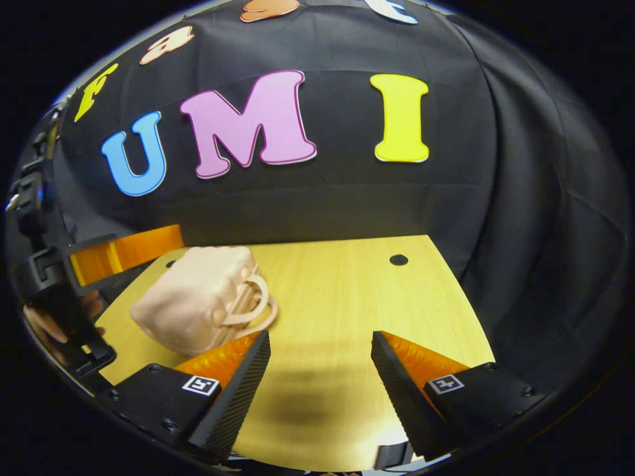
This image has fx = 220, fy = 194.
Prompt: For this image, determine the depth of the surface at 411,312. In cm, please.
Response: 40.9

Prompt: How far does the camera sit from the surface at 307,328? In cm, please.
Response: 41.4

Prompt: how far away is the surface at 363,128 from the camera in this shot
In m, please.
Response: 0.470

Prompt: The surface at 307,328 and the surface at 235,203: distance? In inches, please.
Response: 18.3

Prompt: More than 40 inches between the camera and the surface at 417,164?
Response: no

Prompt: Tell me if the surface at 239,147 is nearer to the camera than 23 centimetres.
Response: no

